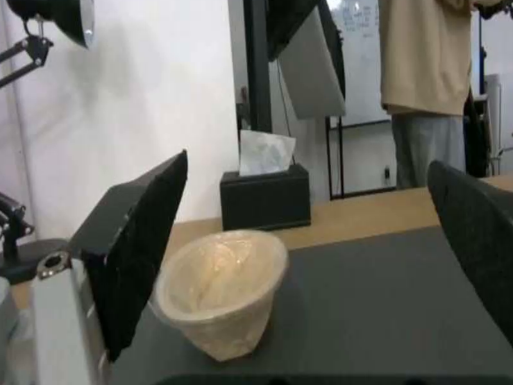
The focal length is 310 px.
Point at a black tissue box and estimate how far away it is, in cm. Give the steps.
Position in the image: (273, 201)
Opposite edges: (221, 202), (309, 195)
Size in pixels = sqrt((309 - 221)**2 + (202 - 195)**2) = 88 px
Real size ~ 19.5 cm
Depth = focal length * real size / size in pixels = 310 * 19.5 / 88 = 68.7 cm
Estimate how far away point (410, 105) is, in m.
1.246
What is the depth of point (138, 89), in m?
0.798
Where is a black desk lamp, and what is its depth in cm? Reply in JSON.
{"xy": [61, 0], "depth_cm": 58.4}
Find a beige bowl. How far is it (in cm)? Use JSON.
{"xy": [215, 289], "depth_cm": 42.1}
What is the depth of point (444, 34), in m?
1.199
